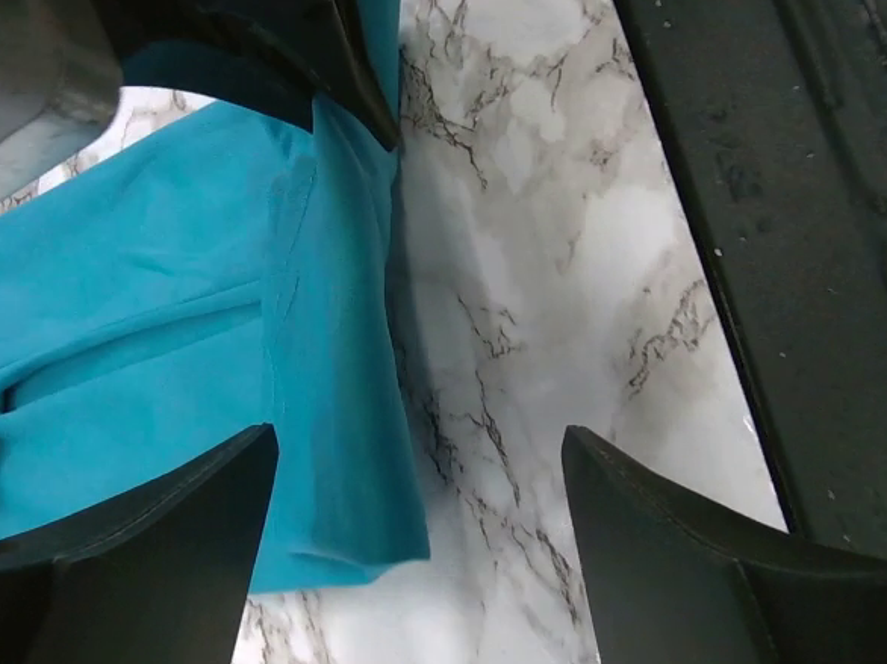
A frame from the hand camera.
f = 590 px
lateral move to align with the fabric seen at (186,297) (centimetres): left: 10.7
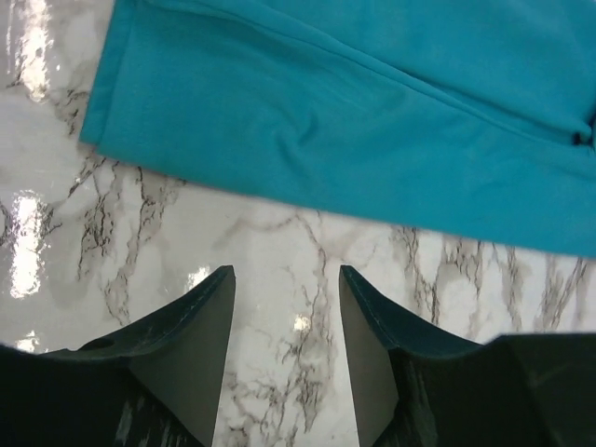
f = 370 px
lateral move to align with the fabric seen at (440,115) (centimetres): right: 10.5
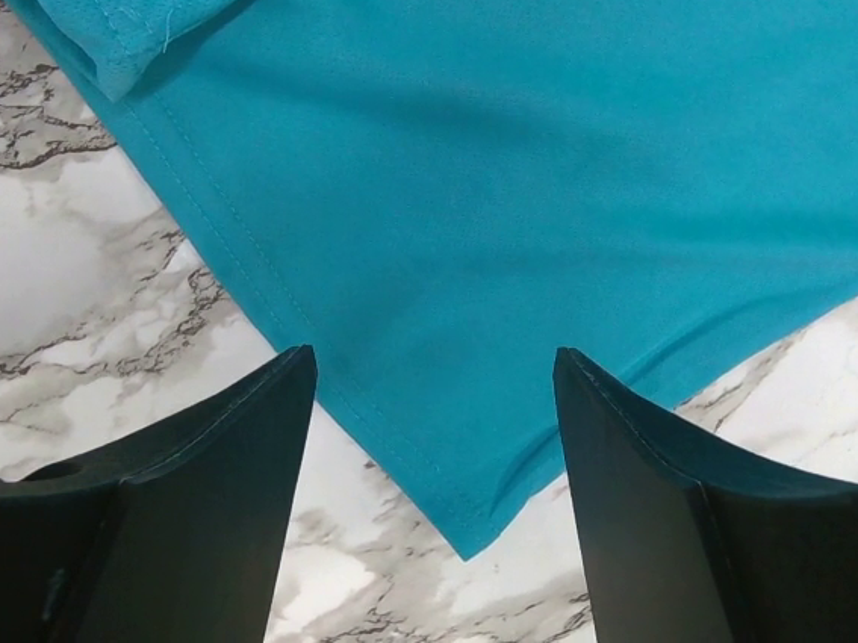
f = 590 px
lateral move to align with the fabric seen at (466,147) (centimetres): right: 0.9
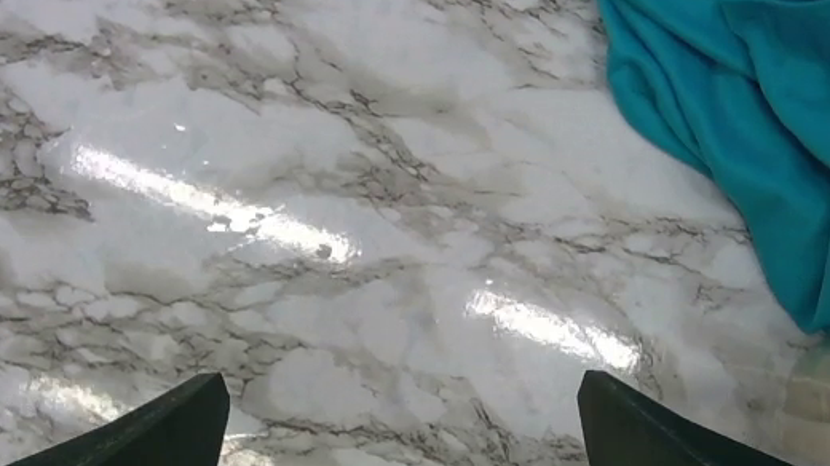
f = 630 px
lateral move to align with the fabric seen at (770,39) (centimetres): right: 19.0
